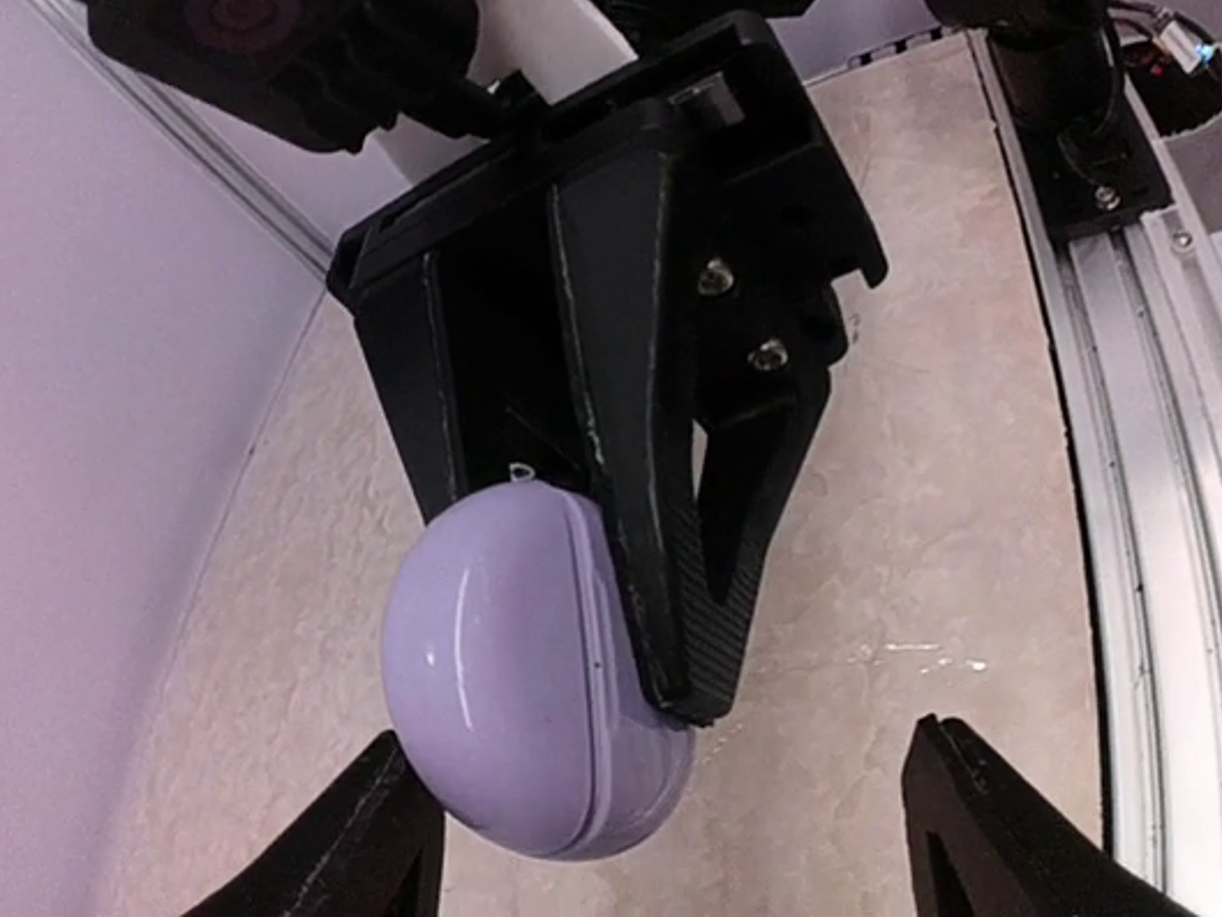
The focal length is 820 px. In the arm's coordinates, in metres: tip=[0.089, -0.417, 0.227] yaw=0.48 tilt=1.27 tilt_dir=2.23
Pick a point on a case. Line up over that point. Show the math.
Case: at (525, 675)
Going straight down, the gripper lands at: (670, 768)
Offset right in the picture ~ -0.006 m
Offset up in the picture ~ 0.006 m
Picture right, in the arm's axes = (cos(yaw), sin(yaw)) = (cos(0.48), sin(0.48)) = (0.887, 0.462)
Picture up, in the arm's axes = (-sin(yaw), cos(yaw)) = (-0.462, 0.887)
Move = offset right * picture right + offset up * picture up = -0.006 * (0.887, 0.462) + 0.006 * (-0.462, 0.887) = (-0.008, 0.003) m
Target = tip + move = (0.089, -0.417) + (-0.008, 0.003) = (0.081, -0.414) m
Distance to move = sqrt((-0.008)**2 + 0.003**2) = 0.009 m
Already lined up (within 0.02 m)? 0.009 < 0.02, so yes
